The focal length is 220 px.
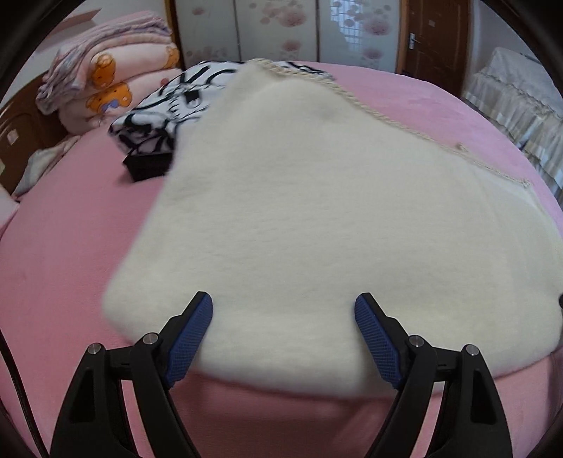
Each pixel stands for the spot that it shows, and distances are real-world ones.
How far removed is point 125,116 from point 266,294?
28.8 cm

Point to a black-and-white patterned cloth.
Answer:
(169, 102)

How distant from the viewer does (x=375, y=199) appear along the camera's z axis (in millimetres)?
149

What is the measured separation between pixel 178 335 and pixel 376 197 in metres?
0.153

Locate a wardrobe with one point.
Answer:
(281, 28)

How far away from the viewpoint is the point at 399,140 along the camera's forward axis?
188 mm

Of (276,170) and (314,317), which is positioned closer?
(314,317)

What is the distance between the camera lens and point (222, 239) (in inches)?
5.29

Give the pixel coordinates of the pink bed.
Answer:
(63, 254)

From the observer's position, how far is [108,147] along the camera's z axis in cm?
38.2

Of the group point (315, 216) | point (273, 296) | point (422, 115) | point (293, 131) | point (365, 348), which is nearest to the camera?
point (365, 348)

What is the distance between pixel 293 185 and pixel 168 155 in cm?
19.5

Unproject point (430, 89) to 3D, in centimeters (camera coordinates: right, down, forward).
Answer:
(72.3, -72.2, 66.7)

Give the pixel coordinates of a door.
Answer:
[432,38]

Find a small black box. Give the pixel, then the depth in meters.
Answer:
(147, 163), 0.250 meters

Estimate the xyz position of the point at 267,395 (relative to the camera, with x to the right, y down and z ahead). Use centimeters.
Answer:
(-0.7, 8.7, 9.9)

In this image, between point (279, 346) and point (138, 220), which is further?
point (138, 220)

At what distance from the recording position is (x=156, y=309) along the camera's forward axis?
0.348 ft

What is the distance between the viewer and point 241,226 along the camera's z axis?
139 millimetres

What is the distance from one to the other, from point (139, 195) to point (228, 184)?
167 millimetres

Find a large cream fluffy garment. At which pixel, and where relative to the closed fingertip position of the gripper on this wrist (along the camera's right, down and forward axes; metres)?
(299, 218), offset (0.013, -0.048, 0.011)

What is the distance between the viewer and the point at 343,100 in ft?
0.635

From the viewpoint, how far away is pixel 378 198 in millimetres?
149
